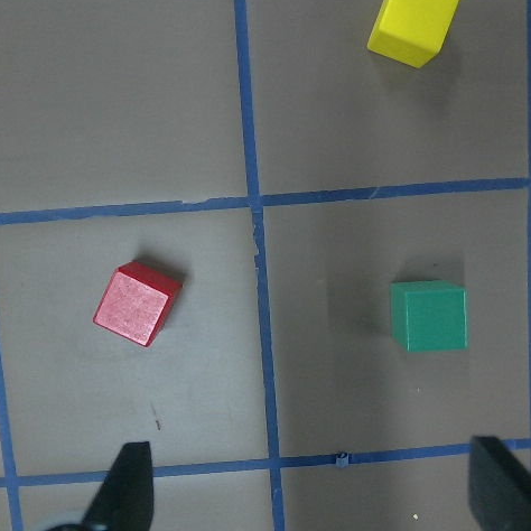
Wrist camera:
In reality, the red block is 0.050 m wide.
